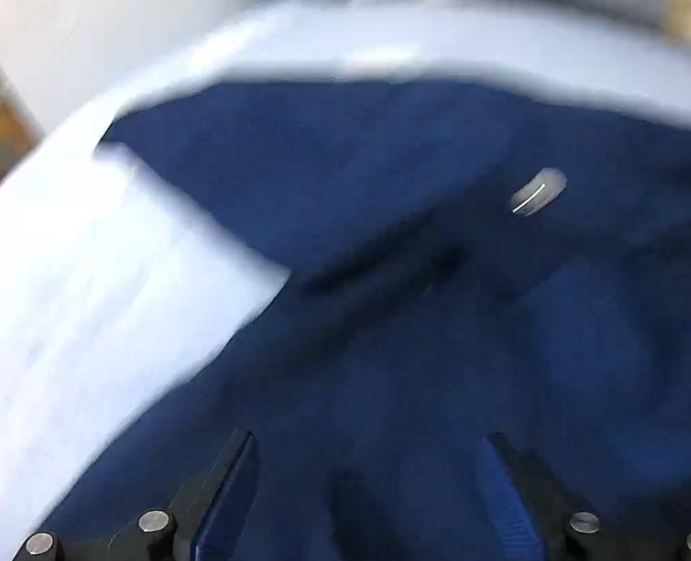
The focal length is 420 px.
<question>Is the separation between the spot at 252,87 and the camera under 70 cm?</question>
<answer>yes</answer>
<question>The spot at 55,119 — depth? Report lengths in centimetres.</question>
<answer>I'd estimate 65.6 cm.</answer>
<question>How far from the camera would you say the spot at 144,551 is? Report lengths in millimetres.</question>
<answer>About 57 mm.</answer>
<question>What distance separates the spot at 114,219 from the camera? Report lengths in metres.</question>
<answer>0.295 m or so.</answer>
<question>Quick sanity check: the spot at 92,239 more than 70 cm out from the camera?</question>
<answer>no</answer>
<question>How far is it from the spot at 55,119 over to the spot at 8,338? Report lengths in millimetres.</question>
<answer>They're about 646 mm apart.</answer>
